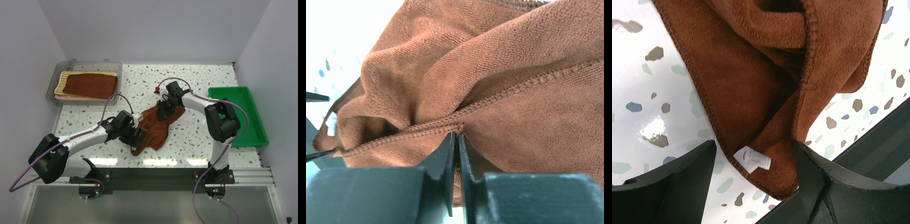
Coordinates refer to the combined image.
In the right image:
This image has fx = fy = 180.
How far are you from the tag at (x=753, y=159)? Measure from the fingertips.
I'd put it at 2.5 cm.
